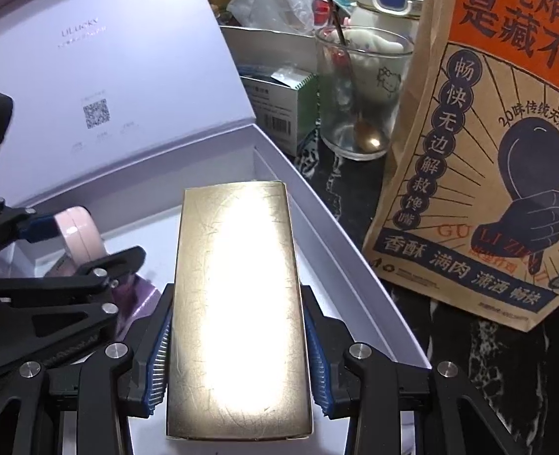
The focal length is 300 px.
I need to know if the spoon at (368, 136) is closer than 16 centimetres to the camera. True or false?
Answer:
false
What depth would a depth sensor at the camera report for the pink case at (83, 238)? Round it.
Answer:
Roughly 14 centimetres from the viewpoint.
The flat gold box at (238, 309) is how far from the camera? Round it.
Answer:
It's about 10 centimetres away.
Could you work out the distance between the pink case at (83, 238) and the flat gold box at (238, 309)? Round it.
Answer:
Looks like 11 centimetres.
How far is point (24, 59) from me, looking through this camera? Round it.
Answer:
15 centimetres or so.
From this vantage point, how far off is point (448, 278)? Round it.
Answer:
The depth is 16 centimetres.
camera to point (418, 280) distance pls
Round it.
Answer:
Estimated at 18 centimetres.
